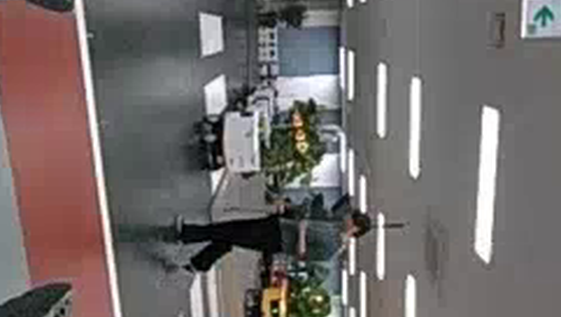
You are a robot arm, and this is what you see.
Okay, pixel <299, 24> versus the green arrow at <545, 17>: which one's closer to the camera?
Looks like the green arrow at <545, 17>.
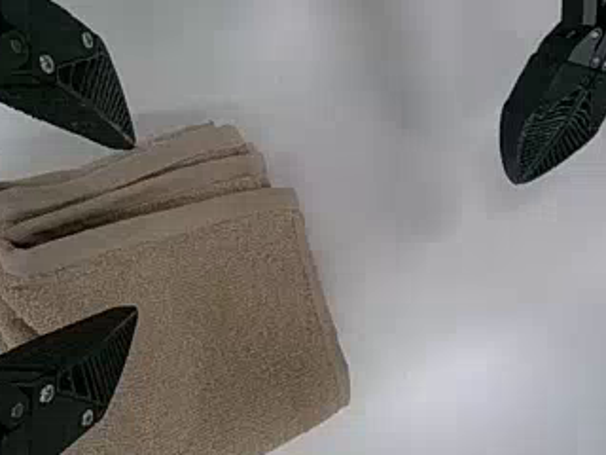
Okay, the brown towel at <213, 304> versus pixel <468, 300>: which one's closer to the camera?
Looks like the brown towel at <213, 304>.
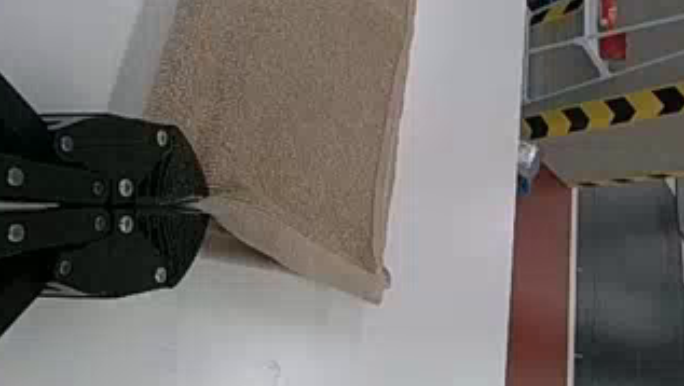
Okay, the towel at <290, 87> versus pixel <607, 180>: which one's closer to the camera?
Looks like the towel at <290, 87>.
